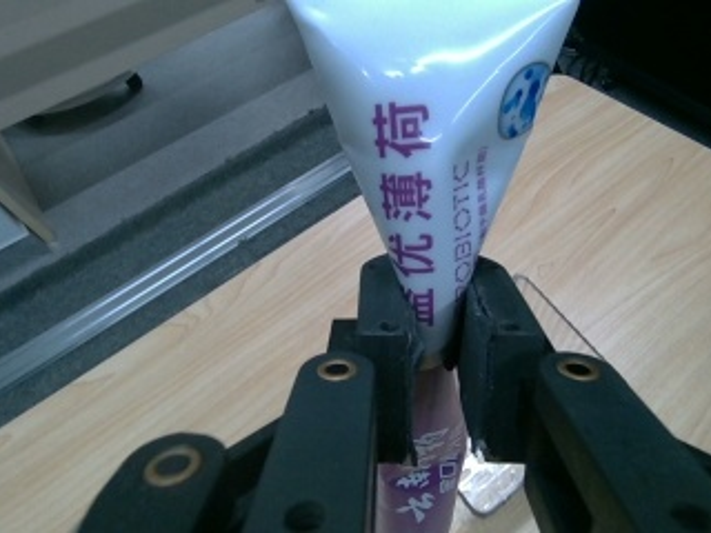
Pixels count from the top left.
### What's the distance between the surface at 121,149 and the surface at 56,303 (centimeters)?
55.0

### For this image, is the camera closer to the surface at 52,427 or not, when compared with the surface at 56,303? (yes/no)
Yes.

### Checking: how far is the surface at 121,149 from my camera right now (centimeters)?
155.5

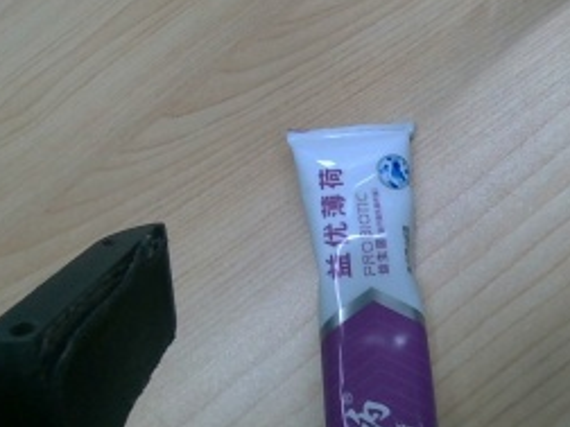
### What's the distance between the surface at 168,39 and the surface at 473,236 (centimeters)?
15.2

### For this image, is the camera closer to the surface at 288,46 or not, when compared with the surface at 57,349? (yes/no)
No.

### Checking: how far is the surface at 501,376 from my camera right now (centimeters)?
15.5

